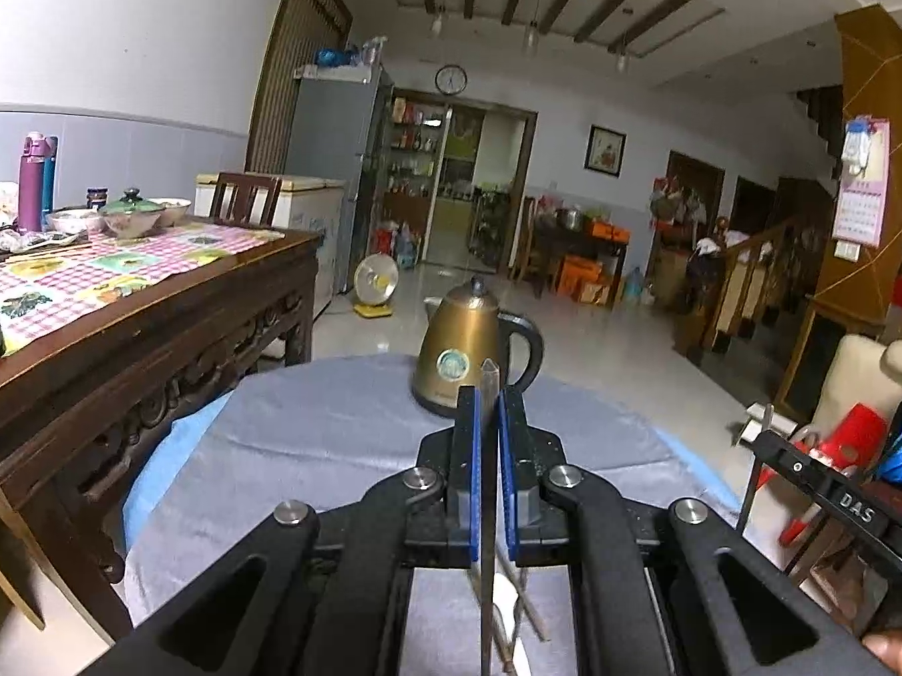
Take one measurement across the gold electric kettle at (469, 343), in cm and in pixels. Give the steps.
Actual size ≈ 20.6 cm
Edges: (416, 364), (530, 321)
Size in pixels = √((530 − 416)² + (364 − 321)²) = 122 px
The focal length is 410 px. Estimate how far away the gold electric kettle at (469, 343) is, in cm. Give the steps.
Distance = focal length × actual size ÷ size in pixels = 410 × 20.6 ÷ 122 = 69.2 cm
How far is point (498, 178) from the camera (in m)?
4.891
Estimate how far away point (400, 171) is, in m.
4.570
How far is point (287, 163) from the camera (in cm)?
273.6
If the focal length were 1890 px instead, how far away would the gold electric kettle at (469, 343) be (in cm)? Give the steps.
Distance = focal length × actual size ÷ size in pixels = 1890 × 20.6 ÷ 122 = 319.1 cm
